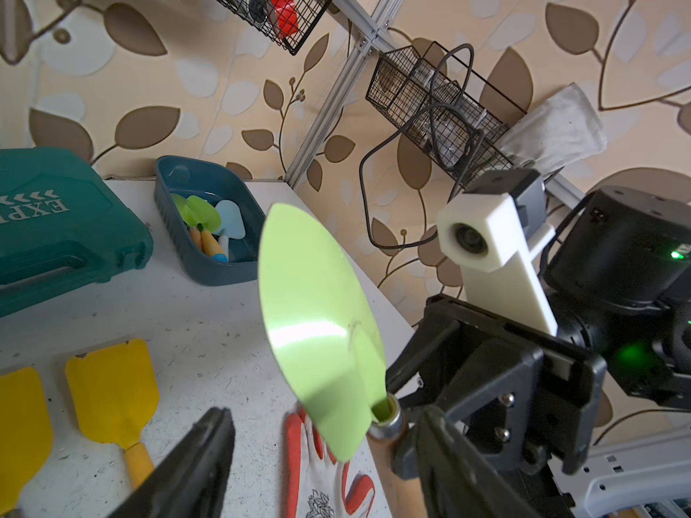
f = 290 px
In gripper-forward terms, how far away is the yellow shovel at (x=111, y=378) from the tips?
14.8 centimetres
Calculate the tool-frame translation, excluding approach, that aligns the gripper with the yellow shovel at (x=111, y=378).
left 21.6 centimetres and down 14.7 centimetres
